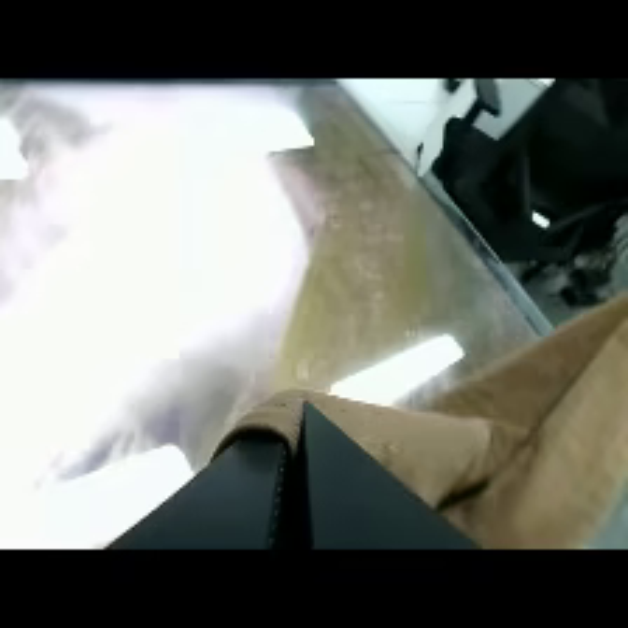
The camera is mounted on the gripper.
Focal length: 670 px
distance camera the point at 32,520
A: 88 cm
B: 27 cm
C: 40 cm
D: 59 cm
Answer: D
distance camera the point at 164,169
A: 94 cm
B: 51 cm
Answer: A
distance camera the point at 278,228
A: 438 cm
B: 99 cm
C: 267 cm
D: 163 cm
Answer: B
distance camera the point at 23,444
A: 62 cm
B: 119 cm
C: 431 cm
D: 226 cm
Answer: A
distance camera the point at 374,121
A: 131 cm
B: 65 cm
C: 33 cm
D: 264 cm
Answer: A
distance camera the point at 172,424
A: 72 cm
B: 27 cm
C: 16 cm
D: 44 cm
Answer: A
how far away is the point at 354,214 from the camera in this shot
A: 110 cm
B: 211 cm
Answer: A
